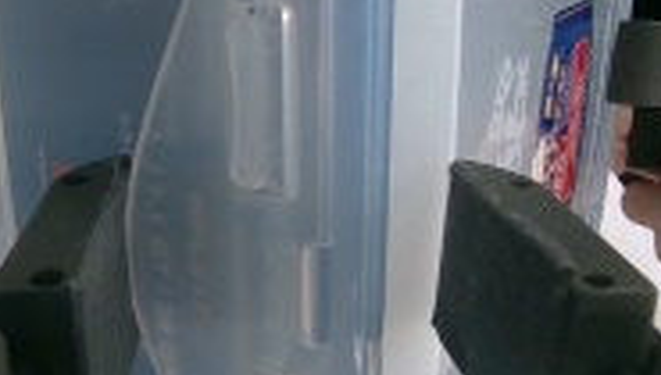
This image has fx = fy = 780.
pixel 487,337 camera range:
0.096m
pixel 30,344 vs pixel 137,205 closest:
pixel 30,344
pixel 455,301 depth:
0.106m
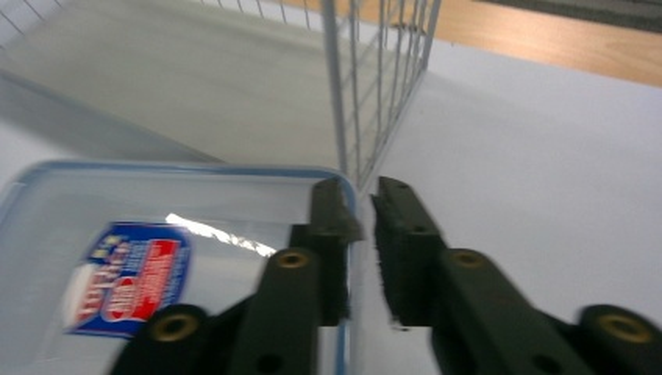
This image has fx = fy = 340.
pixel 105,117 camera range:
0.302m
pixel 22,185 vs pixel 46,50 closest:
pixel 22,185
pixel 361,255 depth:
0.222m
